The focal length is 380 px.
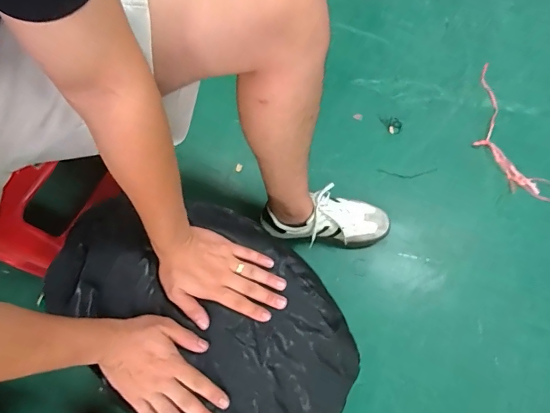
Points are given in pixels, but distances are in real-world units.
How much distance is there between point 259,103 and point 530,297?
706mm

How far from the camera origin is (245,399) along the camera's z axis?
0.504 m

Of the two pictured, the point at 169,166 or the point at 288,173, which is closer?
the point at 169,166

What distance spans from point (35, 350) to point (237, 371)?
24.2cm

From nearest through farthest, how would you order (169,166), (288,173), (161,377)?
(169,166), (161,377), (288,173)

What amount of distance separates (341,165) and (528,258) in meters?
0.450

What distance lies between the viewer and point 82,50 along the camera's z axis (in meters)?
0.285

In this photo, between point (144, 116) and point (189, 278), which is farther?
point (189, 278)

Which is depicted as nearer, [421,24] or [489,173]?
[489,173]

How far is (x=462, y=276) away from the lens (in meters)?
0.802

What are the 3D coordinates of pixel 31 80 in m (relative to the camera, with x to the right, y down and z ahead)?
(-0.264, -0.137, 0.417)

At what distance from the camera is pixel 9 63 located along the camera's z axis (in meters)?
0.405

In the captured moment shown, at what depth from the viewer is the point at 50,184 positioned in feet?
2.591

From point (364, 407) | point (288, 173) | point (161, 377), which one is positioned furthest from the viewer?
point (364, 407)

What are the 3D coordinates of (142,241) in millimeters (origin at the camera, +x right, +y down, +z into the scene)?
(-200, 53, 578)

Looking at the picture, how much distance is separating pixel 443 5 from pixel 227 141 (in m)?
0.735

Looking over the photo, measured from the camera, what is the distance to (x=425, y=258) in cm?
80.7

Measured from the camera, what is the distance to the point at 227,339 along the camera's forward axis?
1.743 ft

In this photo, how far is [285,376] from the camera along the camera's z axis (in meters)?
0.515

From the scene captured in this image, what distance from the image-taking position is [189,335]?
0.521 meters

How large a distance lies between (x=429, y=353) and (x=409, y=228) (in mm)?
260

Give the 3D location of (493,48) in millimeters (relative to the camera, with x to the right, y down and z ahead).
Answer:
(582, -420, 1005)

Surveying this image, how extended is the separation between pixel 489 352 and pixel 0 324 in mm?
830
